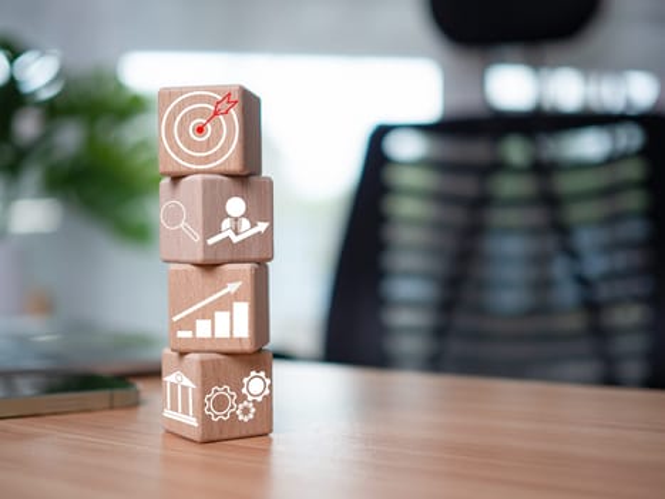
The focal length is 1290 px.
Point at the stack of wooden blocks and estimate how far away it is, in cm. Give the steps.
Position in the image: (215, 263)
Opposite edges: (210, 89), (221, 439)
Span in the image = sqrt((221 - 210)^2 + (439 - 89)^2) = 350 px
Physical span: about 15.4 cm
Depth = focal length * physical span / span in the image = 1290 * 15.4 / 350 = 56.8 cm
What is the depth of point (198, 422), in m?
0.56
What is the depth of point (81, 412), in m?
0.64
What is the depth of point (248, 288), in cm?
56.6
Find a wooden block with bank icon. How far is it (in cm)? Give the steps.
Position in the image: (217, 395)
Opposite edges: (163, 394), (271, 395)
Span in the image = sqrt((271 - 163)^2 + (395 - 394)^2) = 108 px
Physical span: about 4.8 cm
Depth = focal length * physical span / span in the image = 1290 * 4.8 / 108 = 57.3 cm
